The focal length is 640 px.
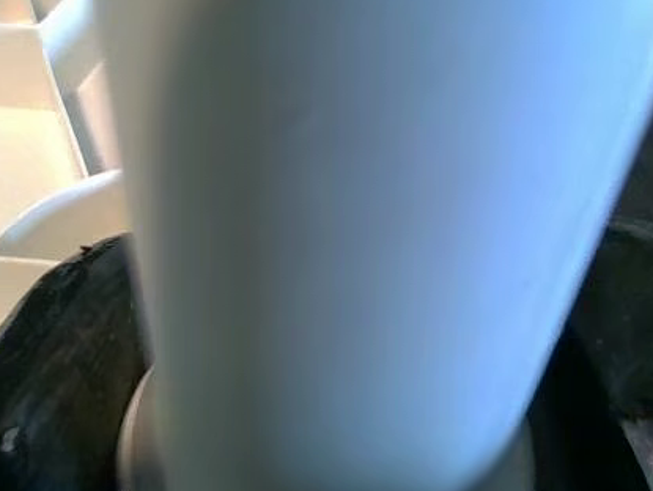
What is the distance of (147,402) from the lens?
2.88 inches

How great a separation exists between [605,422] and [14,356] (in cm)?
5.8

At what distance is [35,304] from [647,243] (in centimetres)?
6.6

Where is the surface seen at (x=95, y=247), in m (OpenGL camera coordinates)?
(-0.028, 0.000, -0.076)

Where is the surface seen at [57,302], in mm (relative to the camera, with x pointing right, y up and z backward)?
(-29, -6, -68)

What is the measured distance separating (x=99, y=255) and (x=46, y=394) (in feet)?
0.058

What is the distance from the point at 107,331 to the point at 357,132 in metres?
0.035

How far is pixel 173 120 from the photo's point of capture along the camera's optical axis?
0.208 feet

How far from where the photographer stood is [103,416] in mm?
67

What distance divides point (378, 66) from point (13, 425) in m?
0.046

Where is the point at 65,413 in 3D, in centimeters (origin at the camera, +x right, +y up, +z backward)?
(-2.5, -1.6, -6.2)

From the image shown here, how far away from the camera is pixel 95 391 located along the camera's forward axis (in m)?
0.066

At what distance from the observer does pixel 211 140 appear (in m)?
0.060

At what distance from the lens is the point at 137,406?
0.241 ft

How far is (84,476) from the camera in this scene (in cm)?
6.5

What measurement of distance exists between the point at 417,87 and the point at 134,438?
50 millimetres

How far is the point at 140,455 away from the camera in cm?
7.3

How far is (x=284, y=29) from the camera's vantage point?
53mm
